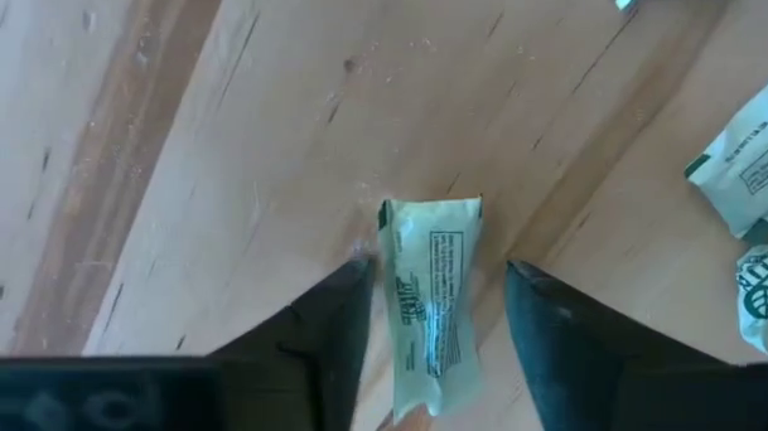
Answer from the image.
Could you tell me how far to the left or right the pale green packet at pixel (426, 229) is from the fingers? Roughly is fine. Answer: Left: 6 millimeters
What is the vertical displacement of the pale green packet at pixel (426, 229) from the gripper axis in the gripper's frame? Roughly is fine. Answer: Up: 21 millimeters
